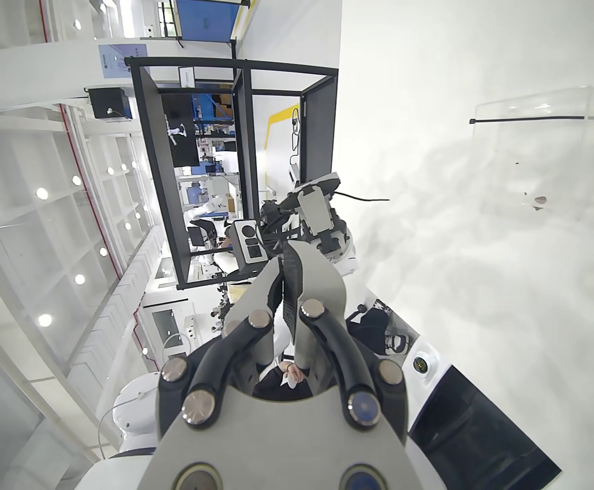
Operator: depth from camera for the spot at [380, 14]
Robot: 327 millimeters
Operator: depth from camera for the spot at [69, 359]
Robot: 2769 millimeters
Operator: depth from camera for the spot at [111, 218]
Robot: 3978 millimeters
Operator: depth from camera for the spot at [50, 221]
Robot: 2951 millimeters
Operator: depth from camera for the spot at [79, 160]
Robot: 3465 millimeters
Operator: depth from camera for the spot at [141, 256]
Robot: 4477 millimeters
